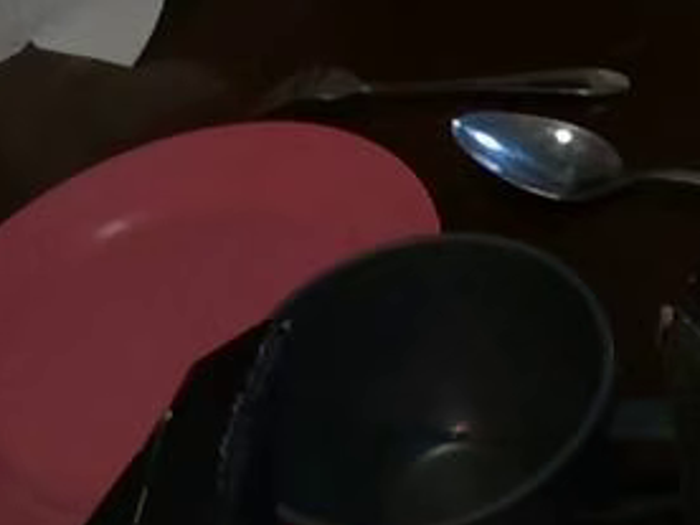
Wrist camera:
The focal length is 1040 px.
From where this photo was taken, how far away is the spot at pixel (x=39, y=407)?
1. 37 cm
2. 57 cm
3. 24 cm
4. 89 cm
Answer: 1
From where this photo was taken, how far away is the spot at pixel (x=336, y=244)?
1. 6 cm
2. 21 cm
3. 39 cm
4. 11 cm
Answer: 3
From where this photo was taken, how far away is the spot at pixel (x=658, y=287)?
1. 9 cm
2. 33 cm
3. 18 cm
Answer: 2
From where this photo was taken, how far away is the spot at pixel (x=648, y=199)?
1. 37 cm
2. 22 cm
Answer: 1
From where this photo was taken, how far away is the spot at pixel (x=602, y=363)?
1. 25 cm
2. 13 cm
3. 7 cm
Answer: 1
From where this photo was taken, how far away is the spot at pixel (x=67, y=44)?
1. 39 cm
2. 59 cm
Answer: 2
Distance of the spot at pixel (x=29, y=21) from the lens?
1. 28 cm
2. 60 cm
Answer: 2
